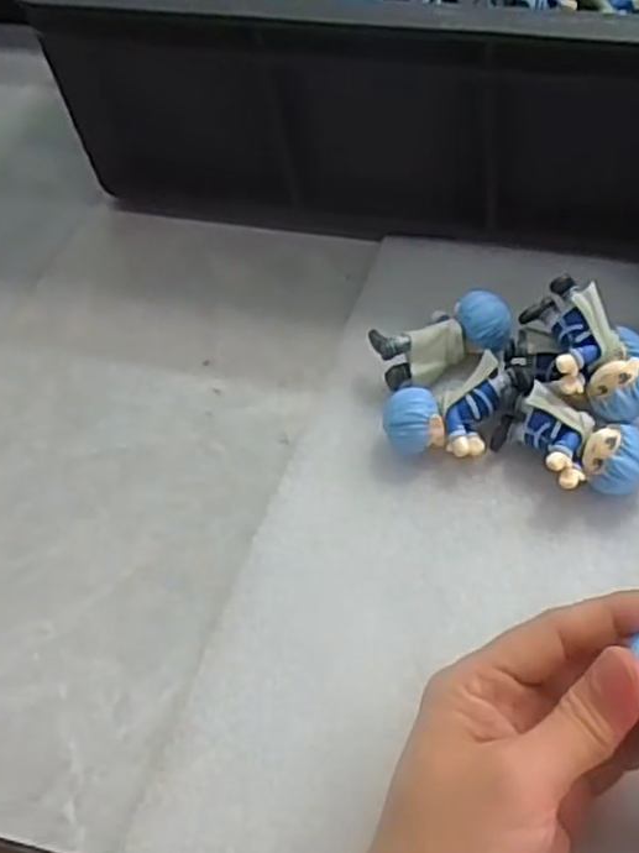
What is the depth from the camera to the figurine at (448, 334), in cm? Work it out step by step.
Edge pixels: (379, 357), (508, 307)
True size across the view ≈ 6.2 cm
Size in pixels = √((508 - 379)² + (357 - 307)²) = 138 px
Focal length ≈ 880 px
Depth = focal length × true size / size in pixels = 880 × 6.2 / 138 = 39.5 cm
